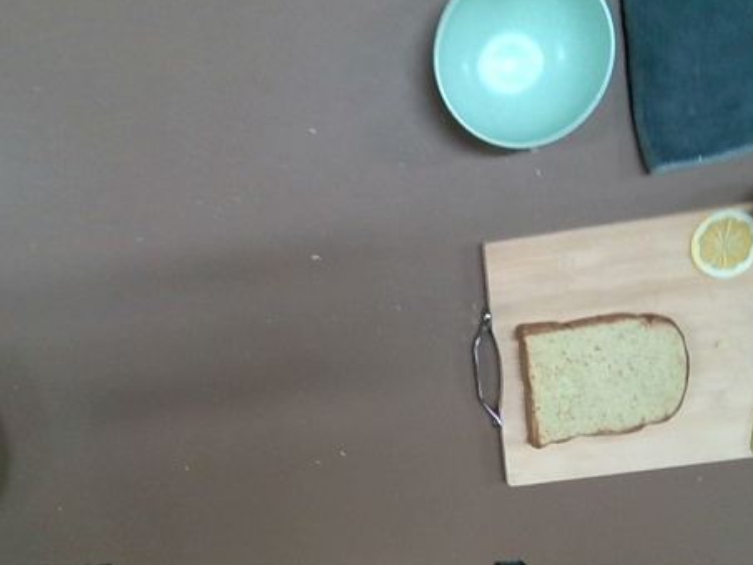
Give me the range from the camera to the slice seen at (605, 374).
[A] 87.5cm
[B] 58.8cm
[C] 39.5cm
[B] 58.8cm
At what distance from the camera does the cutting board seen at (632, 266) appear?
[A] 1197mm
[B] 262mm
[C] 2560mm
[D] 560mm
[D] 560mm
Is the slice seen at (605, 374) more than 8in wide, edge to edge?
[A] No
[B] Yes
[A] No
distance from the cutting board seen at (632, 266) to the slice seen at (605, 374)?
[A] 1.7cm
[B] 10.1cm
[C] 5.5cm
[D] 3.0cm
[B] 10.1cm
